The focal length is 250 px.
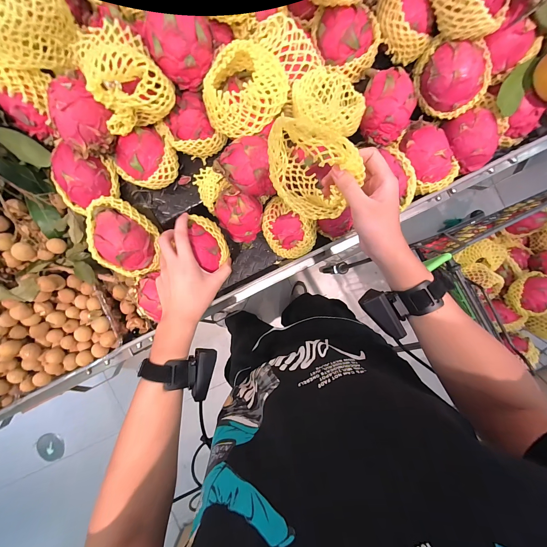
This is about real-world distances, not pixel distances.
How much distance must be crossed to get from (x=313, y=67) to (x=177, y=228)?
1.048 ft

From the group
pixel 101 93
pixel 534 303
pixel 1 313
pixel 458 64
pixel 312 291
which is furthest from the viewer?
pixel 312 291

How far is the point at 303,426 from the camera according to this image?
231 millimetres

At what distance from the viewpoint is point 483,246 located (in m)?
0.76

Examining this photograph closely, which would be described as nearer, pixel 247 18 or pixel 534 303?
pixel 247 18

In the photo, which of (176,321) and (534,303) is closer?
(176,321)

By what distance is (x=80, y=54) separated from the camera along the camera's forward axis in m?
0.32

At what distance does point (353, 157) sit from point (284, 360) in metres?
0.28

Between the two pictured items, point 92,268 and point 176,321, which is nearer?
point 176,321

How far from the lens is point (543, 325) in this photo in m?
0.79

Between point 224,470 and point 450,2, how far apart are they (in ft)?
2.07

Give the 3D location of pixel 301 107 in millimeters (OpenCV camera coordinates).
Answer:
(40, -232, 359)

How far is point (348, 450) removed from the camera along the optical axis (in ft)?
0.67

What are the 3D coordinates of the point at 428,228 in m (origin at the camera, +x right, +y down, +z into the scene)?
(0.856, -0.249, 1.410)

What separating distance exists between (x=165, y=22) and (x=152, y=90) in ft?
0.28

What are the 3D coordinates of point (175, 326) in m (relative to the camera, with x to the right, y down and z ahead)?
(-0.135, 0.073, 0.349)

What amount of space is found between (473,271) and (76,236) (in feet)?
3.25

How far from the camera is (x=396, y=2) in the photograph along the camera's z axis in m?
0.38

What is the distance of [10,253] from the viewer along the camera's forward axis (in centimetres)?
41.6

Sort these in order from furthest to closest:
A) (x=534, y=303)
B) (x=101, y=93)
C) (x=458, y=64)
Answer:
(x=534, y=303) > (x=458, y=64) > (x=101, y=93)

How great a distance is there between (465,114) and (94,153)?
595 millimetres

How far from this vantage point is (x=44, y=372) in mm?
486

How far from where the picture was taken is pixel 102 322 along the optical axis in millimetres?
480
